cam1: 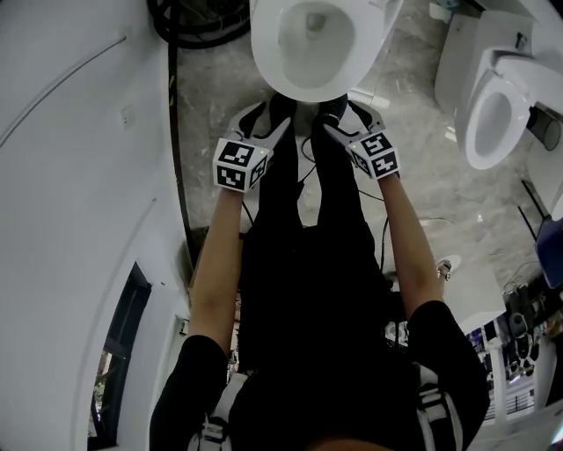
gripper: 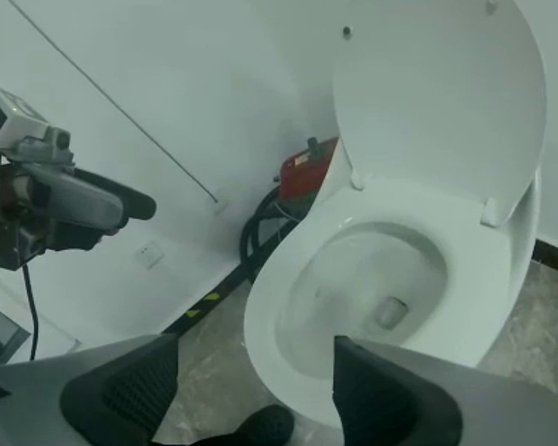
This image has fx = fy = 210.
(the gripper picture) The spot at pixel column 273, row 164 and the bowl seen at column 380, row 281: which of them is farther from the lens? The spot at pixel column 273, row 164.
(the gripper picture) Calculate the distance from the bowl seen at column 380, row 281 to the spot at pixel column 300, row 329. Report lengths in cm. Approx. 26.2 cm.
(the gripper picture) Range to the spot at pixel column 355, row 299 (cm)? Approx. 48.9 cm.
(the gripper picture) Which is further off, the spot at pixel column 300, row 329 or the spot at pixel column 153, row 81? The spot at pixel column 153, row 81.
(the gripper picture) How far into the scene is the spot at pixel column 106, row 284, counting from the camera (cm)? Approx. 62.6 cm.
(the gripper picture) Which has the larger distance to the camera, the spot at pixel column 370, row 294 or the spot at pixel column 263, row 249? The spot at pixel column 263, row 249.
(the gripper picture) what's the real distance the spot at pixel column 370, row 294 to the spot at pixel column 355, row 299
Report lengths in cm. Approx. 5.0 cm.
